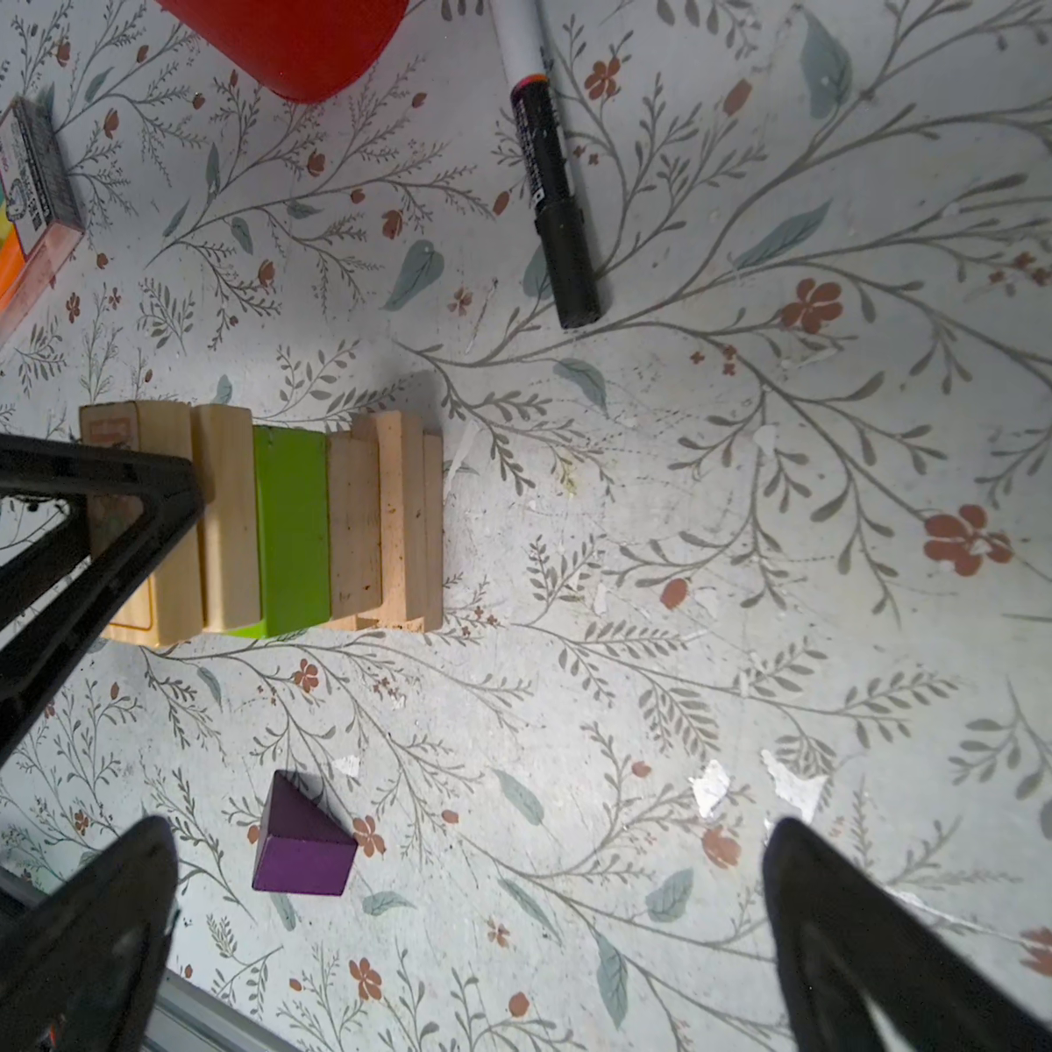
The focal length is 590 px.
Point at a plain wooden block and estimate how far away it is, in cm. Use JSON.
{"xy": [352, 454], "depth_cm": 21.1}
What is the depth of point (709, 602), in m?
0.20
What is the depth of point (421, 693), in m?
0.25
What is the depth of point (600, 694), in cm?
21.5
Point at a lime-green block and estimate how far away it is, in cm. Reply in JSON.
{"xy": [294, 531], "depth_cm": 18.5}
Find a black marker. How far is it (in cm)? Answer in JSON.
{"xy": [533, 63], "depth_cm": 20.7}
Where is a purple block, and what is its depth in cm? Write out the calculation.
Position in the image: (305, 849)
Edges: (260, 829), (357, 843)
Span in pixels = sqrt((357 - 260)^2 + (843 - 829)^2) = 98 px
Physical span: about 4.3 cm
Distance = focal length * physical span / span in pixels = 590 * 4.3 / 98 = 25.9 cm
